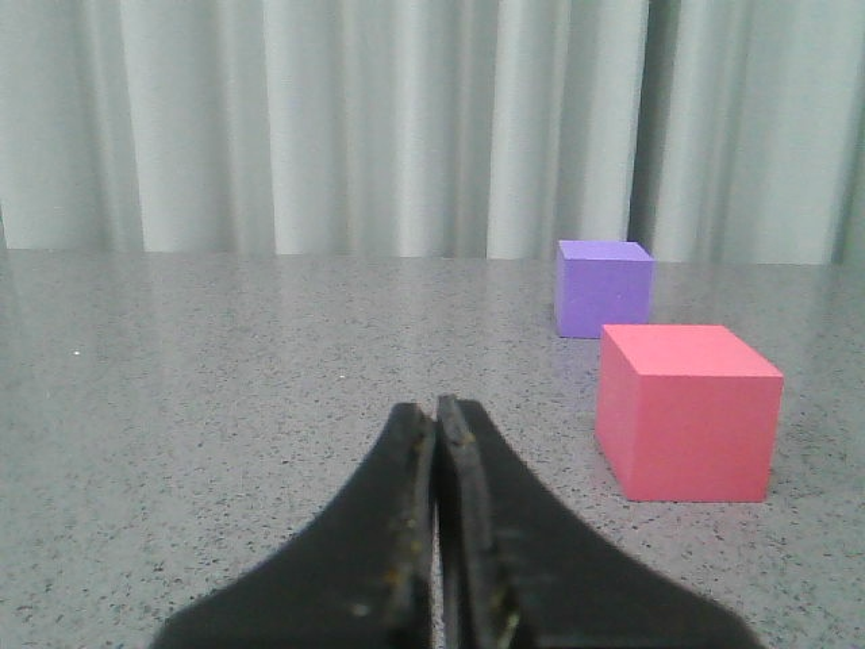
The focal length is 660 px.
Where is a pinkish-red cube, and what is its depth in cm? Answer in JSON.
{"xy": [689, 398], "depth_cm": 27.8}
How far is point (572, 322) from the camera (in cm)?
48.0
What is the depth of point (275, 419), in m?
0.361
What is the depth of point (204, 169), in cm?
72.4
